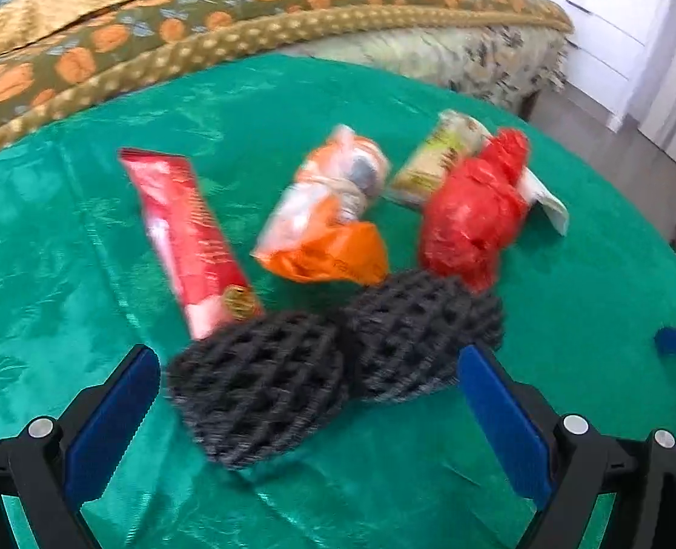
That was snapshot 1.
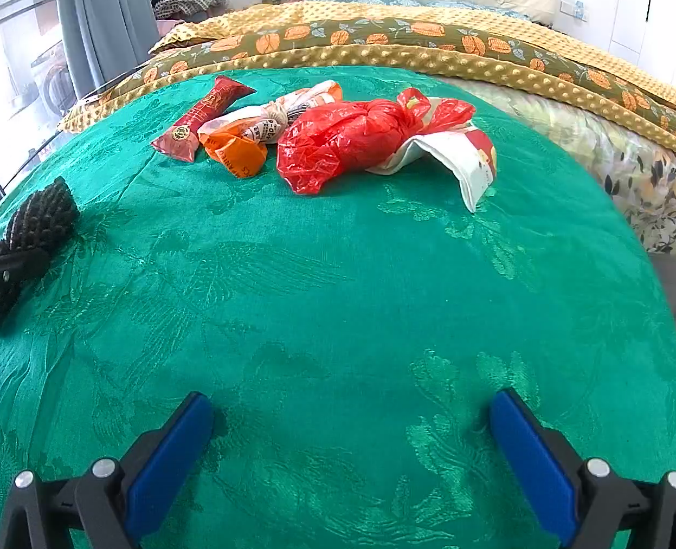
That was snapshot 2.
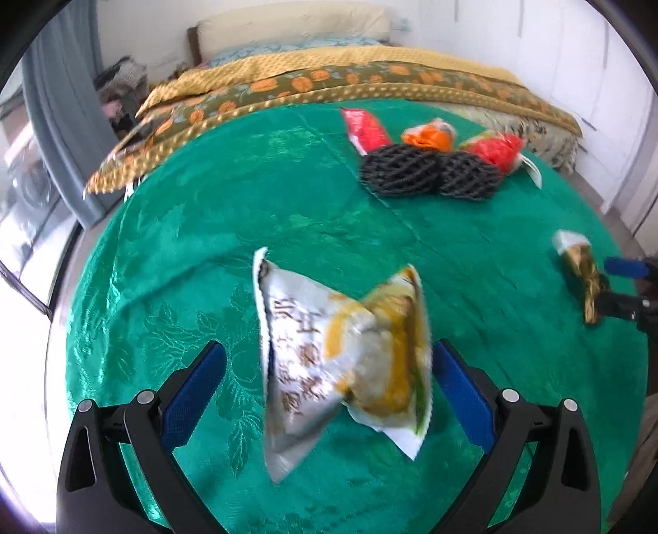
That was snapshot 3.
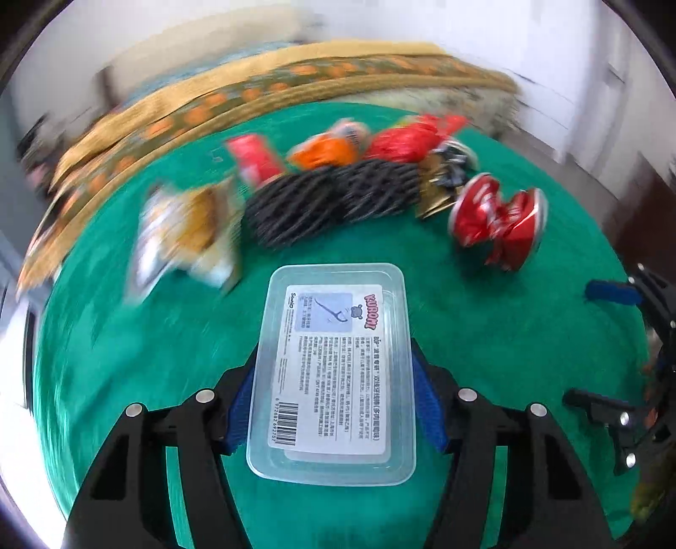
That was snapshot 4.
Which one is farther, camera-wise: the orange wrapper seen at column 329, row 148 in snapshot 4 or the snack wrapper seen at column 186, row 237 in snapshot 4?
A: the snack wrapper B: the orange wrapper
B
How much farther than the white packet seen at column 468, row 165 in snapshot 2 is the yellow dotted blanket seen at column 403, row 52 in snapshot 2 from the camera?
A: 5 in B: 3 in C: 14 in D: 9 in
D
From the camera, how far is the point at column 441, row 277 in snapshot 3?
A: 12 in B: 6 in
B
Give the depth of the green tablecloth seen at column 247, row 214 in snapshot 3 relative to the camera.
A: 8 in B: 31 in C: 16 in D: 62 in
A
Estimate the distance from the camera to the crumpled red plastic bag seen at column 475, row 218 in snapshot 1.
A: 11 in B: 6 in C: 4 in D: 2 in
B
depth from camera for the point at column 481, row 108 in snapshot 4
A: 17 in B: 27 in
B
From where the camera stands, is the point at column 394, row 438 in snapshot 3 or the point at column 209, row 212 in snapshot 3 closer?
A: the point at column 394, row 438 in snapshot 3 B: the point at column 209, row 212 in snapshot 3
A
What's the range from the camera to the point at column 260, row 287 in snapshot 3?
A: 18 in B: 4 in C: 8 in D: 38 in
B
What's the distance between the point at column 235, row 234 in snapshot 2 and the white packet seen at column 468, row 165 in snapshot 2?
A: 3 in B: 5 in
B
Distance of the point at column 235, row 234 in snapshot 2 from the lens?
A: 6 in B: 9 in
A
